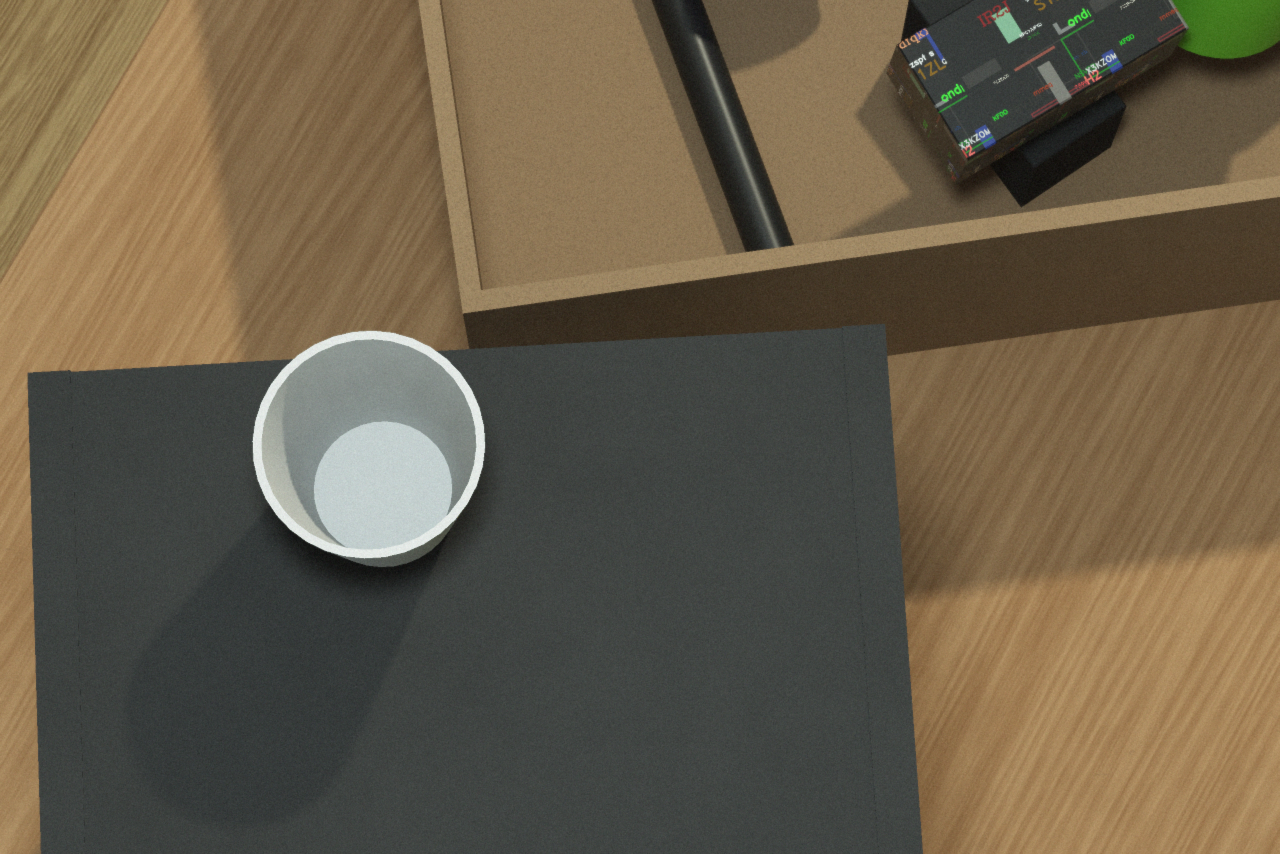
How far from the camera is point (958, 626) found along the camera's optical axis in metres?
2.181

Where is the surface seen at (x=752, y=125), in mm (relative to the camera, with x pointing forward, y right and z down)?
(2234, 59, -158)

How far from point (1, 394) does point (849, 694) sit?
77.4cm

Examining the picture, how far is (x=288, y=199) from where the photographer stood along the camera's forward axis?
2.230 m

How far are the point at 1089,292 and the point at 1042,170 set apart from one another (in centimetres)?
7.3

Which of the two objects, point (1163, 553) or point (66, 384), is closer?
point (66, 384)

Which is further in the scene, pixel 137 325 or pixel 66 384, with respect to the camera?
pixel 137 325

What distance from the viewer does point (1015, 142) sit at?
6.858 feet

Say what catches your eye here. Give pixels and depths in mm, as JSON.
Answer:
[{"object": "cup", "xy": [369, 447], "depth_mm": 1575}]

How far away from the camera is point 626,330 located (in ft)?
6.796

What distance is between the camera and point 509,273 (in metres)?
2.218

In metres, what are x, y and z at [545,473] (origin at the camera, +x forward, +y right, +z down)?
(1.577, -0.035, 0.017)

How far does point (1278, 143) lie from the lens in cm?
223.2

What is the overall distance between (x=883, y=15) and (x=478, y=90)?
8.52 inches

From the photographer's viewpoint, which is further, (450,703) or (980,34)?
(980,34)

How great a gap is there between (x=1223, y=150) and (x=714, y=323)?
0.320 metres

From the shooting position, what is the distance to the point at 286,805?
5.091 feet

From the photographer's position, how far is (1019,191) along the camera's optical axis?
7.237 ft
